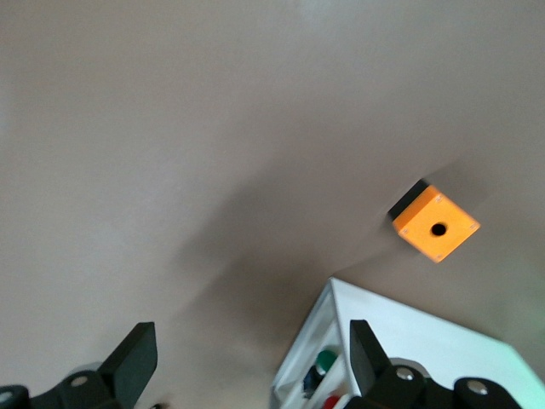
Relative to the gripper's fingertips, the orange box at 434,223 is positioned 22.4 cm to the right, 0.5 cm up and 26.8 cm forward.
